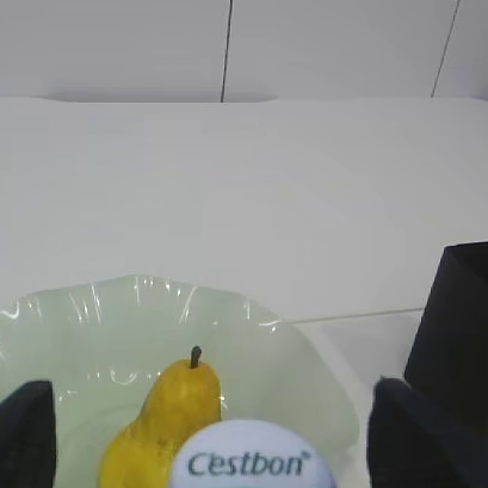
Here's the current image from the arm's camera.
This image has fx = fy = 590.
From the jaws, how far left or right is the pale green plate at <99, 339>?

Around 6.9 cm to the left.

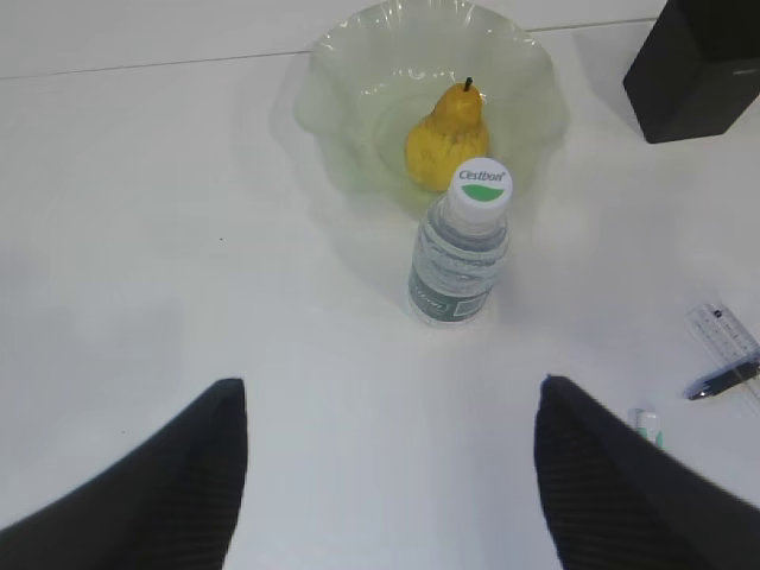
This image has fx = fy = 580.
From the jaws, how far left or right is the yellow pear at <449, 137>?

Around 4.8 cm to the right.

